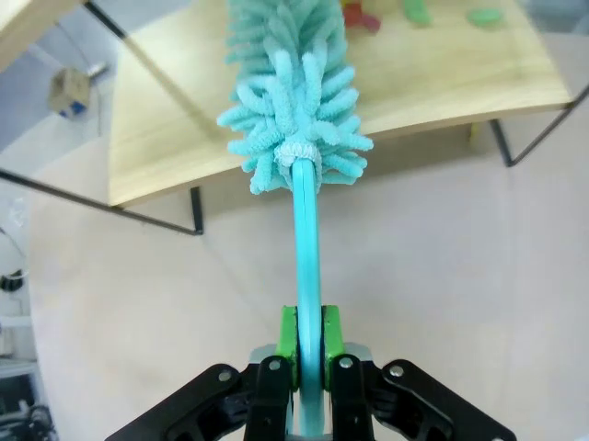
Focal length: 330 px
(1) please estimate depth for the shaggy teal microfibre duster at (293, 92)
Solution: about 139 mm
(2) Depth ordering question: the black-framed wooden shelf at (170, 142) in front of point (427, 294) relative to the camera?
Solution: yes
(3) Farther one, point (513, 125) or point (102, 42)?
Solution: point (102, 42)
